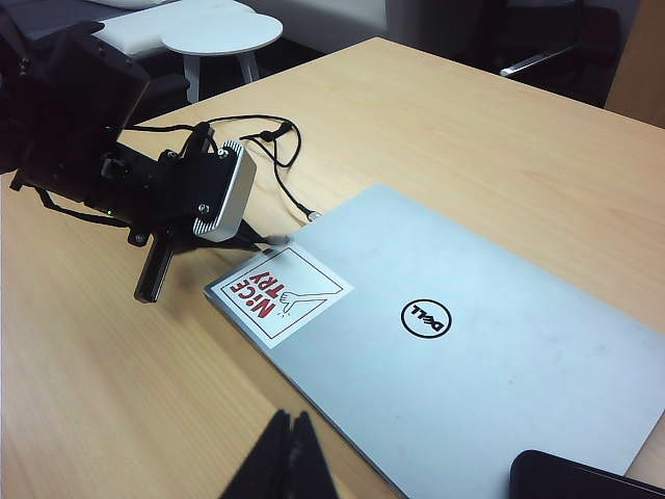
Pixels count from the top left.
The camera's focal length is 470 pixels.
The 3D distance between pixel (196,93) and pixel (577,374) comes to 205.9 cm.
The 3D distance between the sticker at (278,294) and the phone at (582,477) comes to 25.1 cm.
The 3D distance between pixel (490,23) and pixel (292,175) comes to 167.0 cm.
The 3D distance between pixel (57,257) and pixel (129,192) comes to 17.8 cm.
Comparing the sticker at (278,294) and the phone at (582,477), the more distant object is the sticker.
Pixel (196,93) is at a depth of 207.8 cm.
